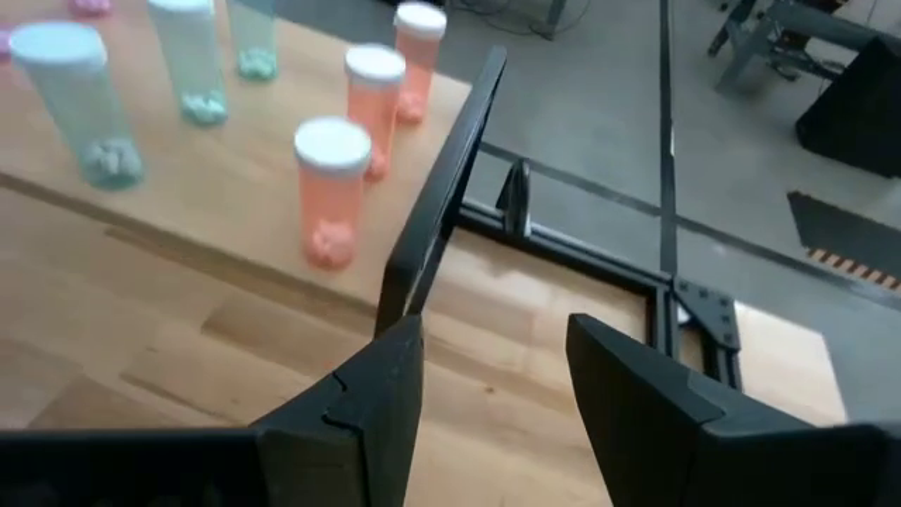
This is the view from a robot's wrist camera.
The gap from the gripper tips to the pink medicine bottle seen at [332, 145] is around 9.5 centimetres.
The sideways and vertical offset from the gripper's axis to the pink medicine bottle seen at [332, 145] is 5.6 centimetres to the left and 3.5 centimetres up.
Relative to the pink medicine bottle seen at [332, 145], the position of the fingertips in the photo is lower.
